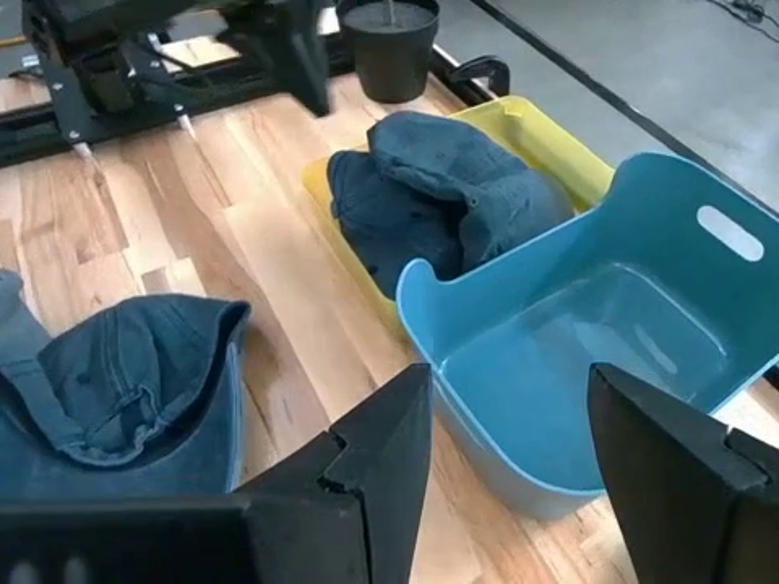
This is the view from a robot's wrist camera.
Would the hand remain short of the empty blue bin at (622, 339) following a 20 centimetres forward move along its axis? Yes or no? Yes.
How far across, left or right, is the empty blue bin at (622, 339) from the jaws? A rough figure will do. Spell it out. Twelve centimetres to the right.
